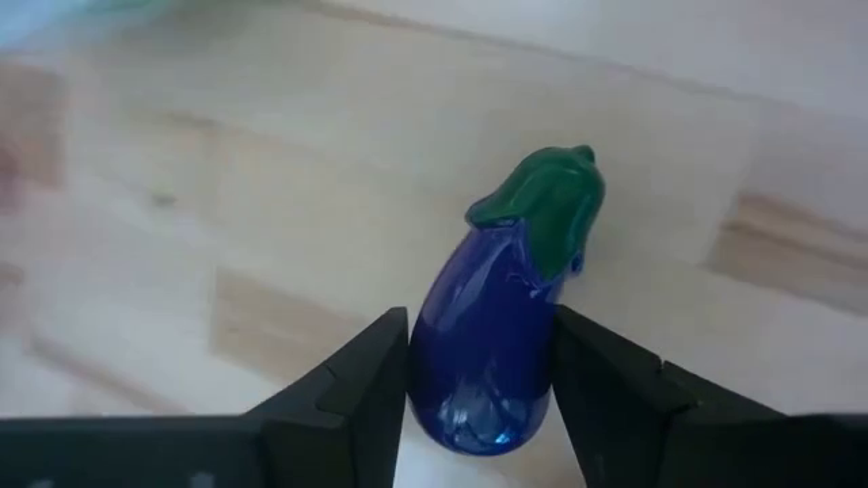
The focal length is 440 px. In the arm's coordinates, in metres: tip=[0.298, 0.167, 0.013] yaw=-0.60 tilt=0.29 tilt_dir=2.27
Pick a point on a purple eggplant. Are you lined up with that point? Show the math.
Purple eggplant: at (495, 319)
Spot straight below the gripper: (477, 322)
Gap right in the picture ≈ 0.007 m
Gap up in the picture ≈ 0.010 m
Picture right, in the arm's axes = (cos(yaw), sin(yaw)) = (cos(-0.60), sin(-0.60)) = (0.825, -0.565)
Picture up, in the arm's axes = (-sin(yaw), cos(yaw)) = (0.565, 0.825)
Move = gap right × picture right + gap up × picture up = 0.007 × (0.825, -0.565) + 0.010 × (0.565, 0.825) = (0.011, 0.004) m
New position = tip + move = (0.298, 0.167) + (0.011, 0.004) = (0.309, 0.171) m
Distance to move = √(0.011² + 0.004²) = 0.012 m
Lined up (within 0.02 m)? 0.012 < 0.02, so yes
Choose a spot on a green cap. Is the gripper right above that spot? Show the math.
Green cap: at (544, 204)
Spot straight below the gripper: (477, 322)
Gap right in the picture ≈ 0.015 m
Gap up in the picture ≈ 0.032 m
Picture right, in the arm's axes = (cos(yaw), sin(yaw)) = (cos(-0.60), sin(-0.60)) = (0.825, -0.565)
Picture up, in the arm's axes = (-sin(yaw), cos(yaw)) = (0.565, 0.825)
Move = gap right × picture right + gap up × picture up = 0.015 × (0.825, -0.565) + 0.032 × (0.565, 0.825) = (0.030, 0.018) m
New position = tip + move = (0.298, 0.167) + (0.030, 0.018) = (0.328, 0.185) m
Distance to move = √(0.030² + 0.018²) = 0.035 m
Lined up (within 0.02 m)? 0.035 ≥ 0.02, so no
